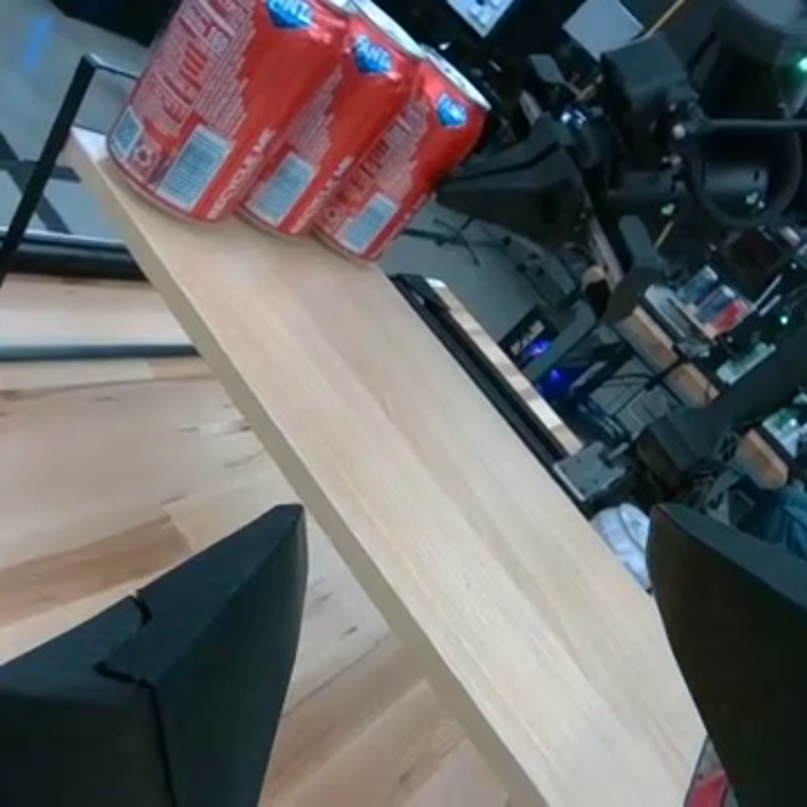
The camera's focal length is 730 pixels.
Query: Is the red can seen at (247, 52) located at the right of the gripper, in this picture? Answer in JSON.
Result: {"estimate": false}
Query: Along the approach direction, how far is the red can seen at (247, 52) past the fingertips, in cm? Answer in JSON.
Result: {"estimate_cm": 22.1}
